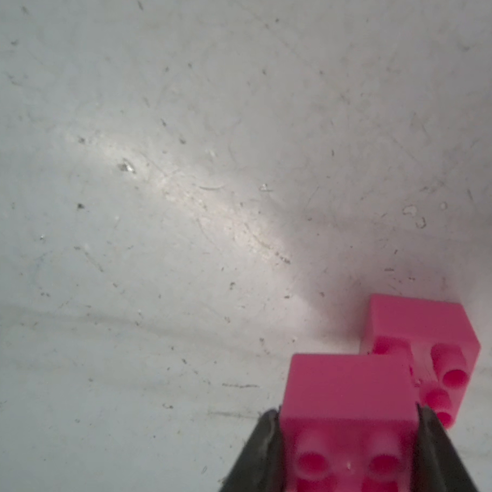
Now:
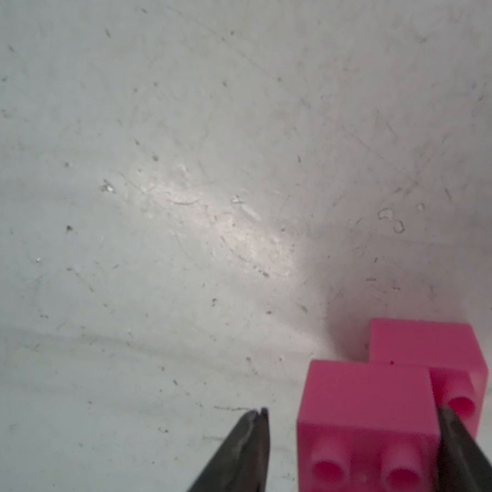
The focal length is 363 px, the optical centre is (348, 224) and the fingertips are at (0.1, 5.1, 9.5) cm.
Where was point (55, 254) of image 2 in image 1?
[62, 232]
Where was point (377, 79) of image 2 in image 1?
[417, 82]
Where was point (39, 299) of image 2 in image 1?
[40, 277]
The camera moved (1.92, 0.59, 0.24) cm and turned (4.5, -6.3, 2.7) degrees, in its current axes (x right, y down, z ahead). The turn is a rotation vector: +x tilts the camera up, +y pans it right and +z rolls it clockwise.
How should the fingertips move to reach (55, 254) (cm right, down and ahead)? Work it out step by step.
Same point in image 1: (62, 232)
Lens distortion: small
Corrected for the turn = (62, 232) rotated by (-4.5, 6.3, -2.7) degrees = (122, 271)
Parallax in x = 122 - 55 = 67 px
Pixels from centre = 122 - 348 = -226 px
Depth = (focal length · move right - pixels from centre · move ahead) / parallax = (363 · 1.92 - (-226) · 0.24) / 67 = (696.96 - (-54.24)) / 67 = 751.2 / 67 = 11.2 cm
Right of the camera = (x - centre x) · depth / focal length = (55 - 348) · 11.2 / 363 = -9.0 cm
Down from the camera = (y - centre y) · depth / focal length = (254 - 224) · 11.2 / 363 = 0.9 cm
Offset = (right, down, depth) - fingertips = (-9.0, 0.9, 11.2) - (0.1, 5.1, 9.5) = (-9.1, -4.2, 1.7) cm
Between the fingers? no
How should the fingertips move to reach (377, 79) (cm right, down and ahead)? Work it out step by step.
Same point in image 1: (417, 82)
Lens distortion: small
Corrected for the turn = (417, 82) rotated by (-4.5, 6.3, -2.7) degrees = (451, 107)
Parallax in x = 451 - 377 = 74 px
Pixels from centre = 451 - 348 = 103 px
Depth = (focal length · move right - pixels from centre · move ahead) / parallax = (363 · 1.92 - 103 · 0.24) / 74 = (696.96 - 24.72) / 74 = 672.24 / 74 = 9.1 cm
Right of the camera ≈ 0.7 cm
Down from the camera ≈ -3.4 cm
Offset = (right, down, depth) - fingertips = (0.7, -3.4, 9.1) - (0.1, 5.1, 9.5) = (0.6, -8.5, -0.4) cm
Between the fingers? no
